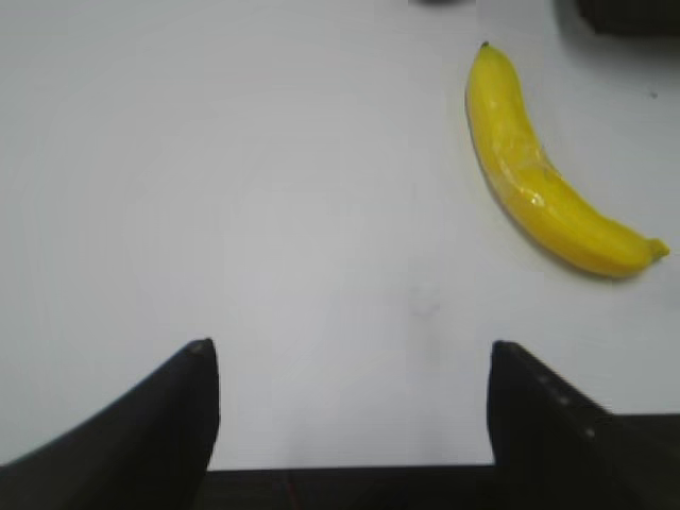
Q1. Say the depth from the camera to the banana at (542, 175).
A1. about 33.4 cm

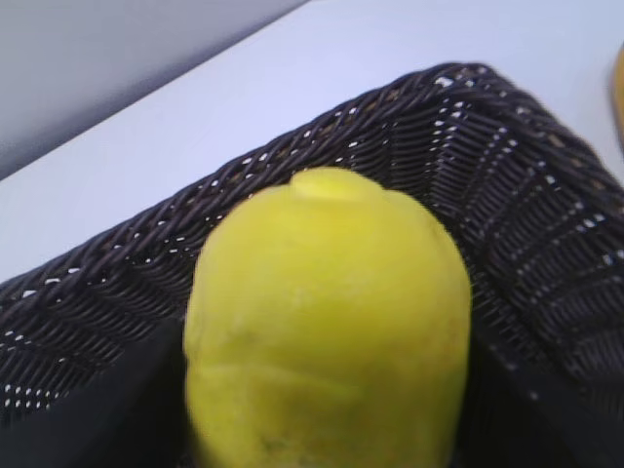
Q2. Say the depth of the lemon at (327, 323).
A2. about 7.6 cm

